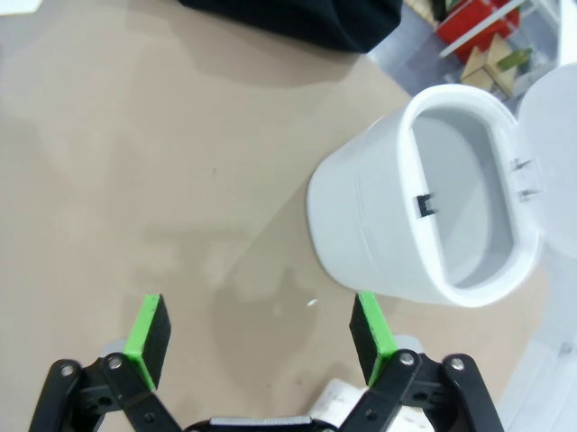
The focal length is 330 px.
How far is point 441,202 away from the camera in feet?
0.878

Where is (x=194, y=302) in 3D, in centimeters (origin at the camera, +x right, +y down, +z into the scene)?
(-7.4, 6.2, 23.8)

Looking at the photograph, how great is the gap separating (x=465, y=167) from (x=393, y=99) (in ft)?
0.378

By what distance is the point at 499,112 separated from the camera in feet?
0.611

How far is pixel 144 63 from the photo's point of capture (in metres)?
0.253

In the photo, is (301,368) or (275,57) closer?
(301,368)

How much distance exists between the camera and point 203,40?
0.884ft

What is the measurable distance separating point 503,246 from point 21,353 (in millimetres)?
393

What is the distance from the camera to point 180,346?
0.755ft

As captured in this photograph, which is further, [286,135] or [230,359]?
[286,135]

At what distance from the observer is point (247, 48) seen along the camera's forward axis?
0.279 metres

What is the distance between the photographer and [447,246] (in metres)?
0.258

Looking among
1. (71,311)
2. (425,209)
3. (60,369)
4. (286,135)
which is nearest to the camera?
(60,369)

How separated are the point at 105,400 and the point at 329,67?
12.48 inches

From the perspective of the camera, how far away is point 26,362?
0.191 metres

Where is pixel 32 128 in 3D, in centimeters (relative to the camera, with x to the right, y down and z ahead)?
(-23.2, -8.5, 22.0)

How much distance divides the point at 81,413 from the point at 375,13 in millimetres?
348

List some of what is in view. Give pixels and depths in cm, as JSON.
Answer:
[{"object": "table", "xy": [135, 135], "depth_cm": 24.4}, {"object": "white bin", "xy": [388, 225], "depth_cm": 17.2}]
